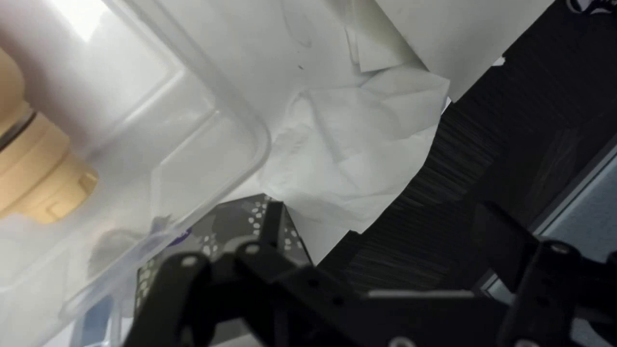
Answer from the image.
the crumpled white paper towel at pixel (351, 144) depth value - 295 millimeters
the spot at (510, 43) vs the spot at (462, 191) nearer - The spot at (510, 43)
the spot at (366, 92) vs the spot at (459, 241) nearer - The spot at (366, 92)
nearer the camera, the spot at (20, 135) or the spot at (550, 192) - The spot at (20, 135)
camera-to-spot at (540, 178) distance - 1770 millimeters
